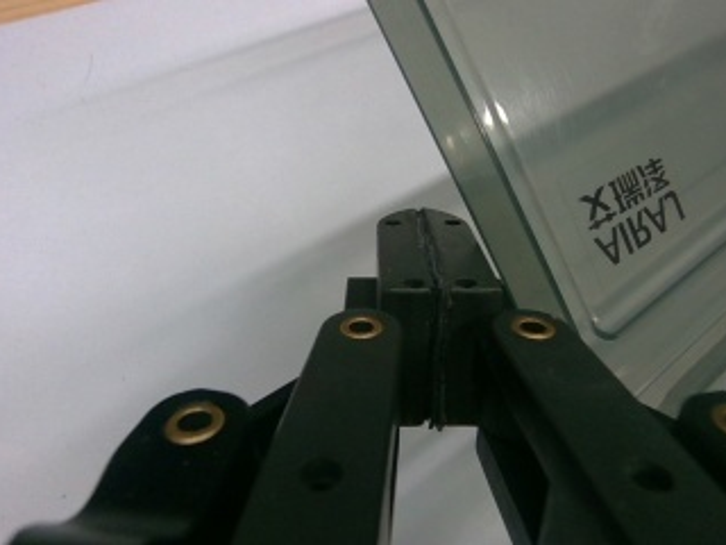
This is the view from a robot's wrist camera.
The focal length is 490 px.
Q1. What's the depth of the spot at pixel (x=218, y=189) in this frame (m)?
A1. That's 0.156 m.

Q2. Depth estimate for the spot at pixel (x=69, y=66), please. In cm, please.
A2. It's 17.3 cm away.

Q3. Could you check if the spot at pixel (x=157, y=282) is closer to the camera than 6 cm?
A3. no

